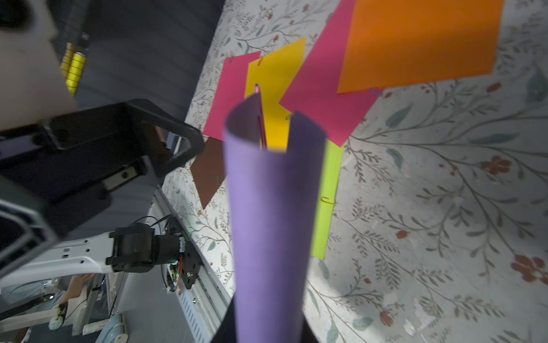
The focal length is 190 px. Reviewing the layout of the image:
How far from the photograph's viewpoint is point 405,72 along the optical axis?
225 mm

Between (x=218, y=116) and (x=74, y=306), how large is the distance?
4.231 feet

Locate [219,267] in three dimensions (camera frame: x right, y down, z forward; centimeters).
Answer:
(-9.2, 18.2, 37.9)

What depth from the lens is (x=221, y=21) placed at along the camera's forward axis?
2.004 ft

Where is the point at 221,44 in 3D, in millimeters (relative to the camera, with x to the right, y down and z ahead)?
(-134, -349, 581)

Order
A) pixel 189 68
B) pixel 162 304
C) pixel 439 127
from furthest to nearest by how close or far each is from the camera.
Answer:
1. pixel 189 68
2. pixel 439 127
3. pixel 162 304

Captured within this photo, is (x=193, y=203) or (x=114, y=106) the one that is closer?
(x=114, y=106)

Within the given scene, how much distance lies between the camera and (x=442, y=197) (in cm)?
18.3

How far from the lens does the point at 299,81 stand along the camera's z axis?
33.5 cm

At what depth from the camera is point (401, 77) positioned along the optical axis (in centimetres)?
22.7

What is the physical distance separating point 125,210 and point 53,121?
67.1cm

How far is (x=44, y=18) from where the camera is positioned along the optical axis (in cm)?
11.6

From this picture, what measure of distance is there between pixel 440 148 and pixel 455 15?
137 millimetres

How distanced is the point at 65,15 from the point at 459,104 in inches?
25.48

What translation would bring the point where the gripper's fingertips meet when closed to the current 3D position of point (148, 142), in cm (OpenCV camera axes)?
(-10.5, -7.2, 7.6)

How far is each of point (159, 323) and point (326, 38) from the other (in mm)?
378

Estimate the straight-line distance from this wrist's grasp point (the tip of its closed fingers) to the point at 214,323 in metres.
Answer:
0.352

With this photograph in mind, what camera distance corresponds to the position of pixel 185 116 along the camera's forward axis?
0.700m

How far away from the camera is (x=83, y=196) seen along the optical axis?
0.442ft

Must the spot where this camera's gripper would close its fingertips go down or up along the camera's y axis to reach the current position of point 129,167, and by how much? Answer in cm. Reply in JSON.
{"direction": "up", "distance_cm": 5.1}

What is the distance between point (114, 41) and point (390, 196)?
72.6cm

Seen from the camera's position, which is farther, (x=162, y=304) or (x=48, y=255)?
(x=48, y=255)

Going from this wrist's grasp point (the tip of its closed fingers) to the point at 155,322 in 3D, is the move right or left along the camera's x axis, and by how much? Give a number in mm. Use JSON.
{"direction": "left", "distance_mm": 41}

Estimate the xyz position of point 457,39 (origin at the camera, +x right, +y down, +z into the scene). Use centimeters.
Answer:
(20.0, -12.5, 19.9)

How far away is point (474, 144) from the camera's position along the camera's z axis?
0.176 metres

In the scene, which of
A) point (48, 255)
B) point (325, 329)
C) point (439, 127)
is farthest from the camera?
point (48, 255)
